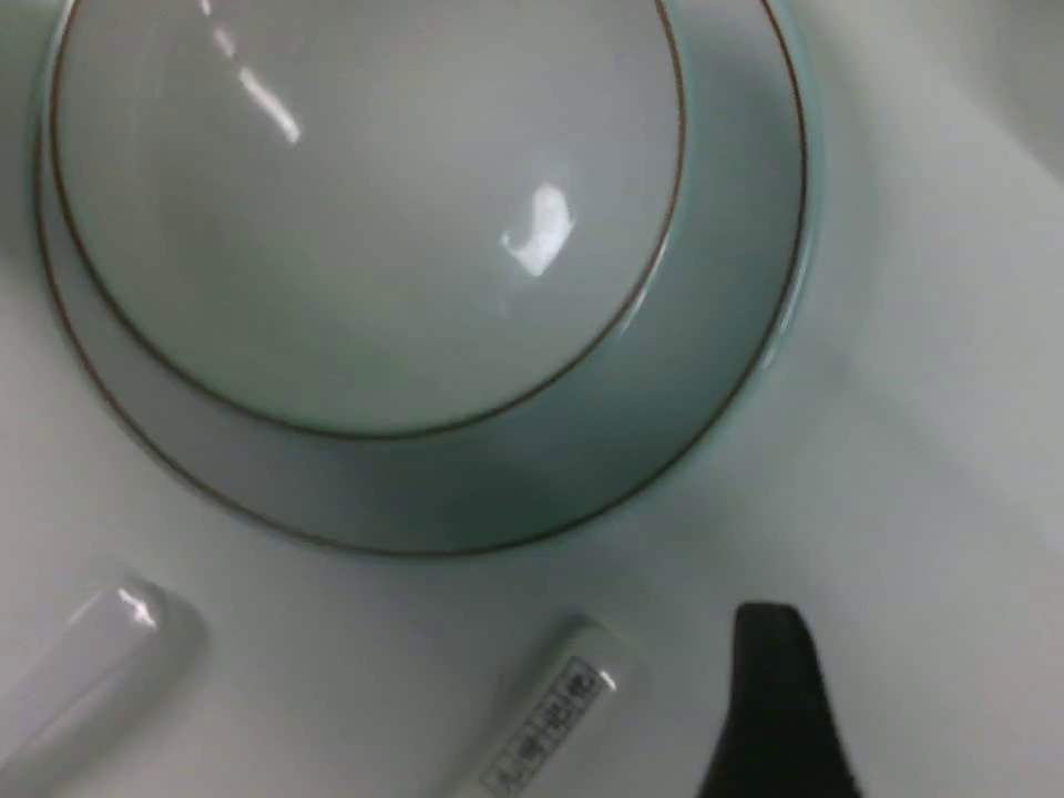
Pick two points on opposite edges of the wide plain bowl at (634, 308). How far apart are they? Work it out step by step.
True span ~ 18.6 cm
Edge pixels: (49, 277), (801, 277)
Span in pixels = 801 - 49 = 752 px
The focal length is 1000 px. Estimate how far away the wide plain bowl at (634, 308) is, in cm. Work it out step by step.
Distance = focal length * true span / span in pixels = 1000 * 18.6 / 752 = 24.7 cm
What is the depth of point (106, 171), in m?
0.24
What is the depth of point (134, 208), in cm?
24.5
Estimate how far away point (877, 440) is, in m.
0.26
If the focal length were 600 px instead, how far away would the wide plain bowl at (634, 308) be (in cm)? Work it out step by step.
Distance = focal length * true span / span in pixels = 600 * 18.6 / 752 = 14.8 cm
